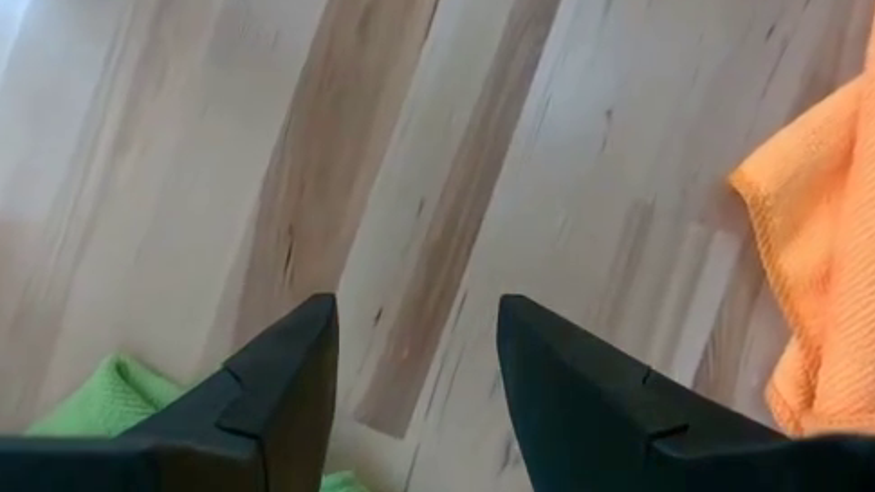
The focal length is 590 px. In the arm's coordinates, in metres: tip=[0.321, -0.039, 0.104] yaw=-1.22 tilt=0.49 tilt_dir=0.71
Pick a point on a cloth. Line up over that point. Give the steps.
Cloth: pixel (839, 184)
Where the gripper would land: (456, 304)
Error right in the image ~ 0.127 m
Error up in the image ~ 0.039 m
Image right, in the arm's axes = (cos(yaw), sin(yaw)) = (cos(-1.22), sin(-1.22)) = (0.344, -0.939)
Image up, in the arm's axes = (-sin(yaw), cos(yaw)) = (0.939, 0.344)
Move = error right * image right + error up * image up = 0.127 * (0.344, -0.939) + 0.039 * (0.939, 0.344) = (0.080, -0.106) m
New position = tip + move = (0.321, -0.039) + (0.080, -0.106) = (0.401, -0.145) m
Distance to move = sqrt(0.080**2 + (-0.106)**2) = 0.133 m
Lined up before the move (within 0.02 m)? 0.133 >= 0.02, so no
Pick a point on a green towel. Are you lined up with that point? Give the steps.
Green towel: pixel (125, 391)
Where the gripper would land: (456, 304)
Error right in the image ~ -0.127 m
Error up in the image ~ -0.033 m
Image right, in the arm's axes = (cos(yaw), sin(yaw)) = (cos(-1.22), sin(-1.22)) = (0.344, -0.939)
Image up, in the arm's axes = (-sin(yaw), cos(yaw)) = (0.939, 0.344)
Move = error right * image right + error up * image up = -0.127 * (0.344, -0.939) + (-0.033) * (0.939, 0.344) = (-0.075, 0.108) m
New position = tip + move = (0.321, -0.039) + (-0.075, 0.108) = (0.246, 0.069) m
Distance to move = sqrt((-0.075)**2 + 0.108**2) = 0.131 m
Lined up (within 0.02 m)? 0.131 >= 0.02, so no
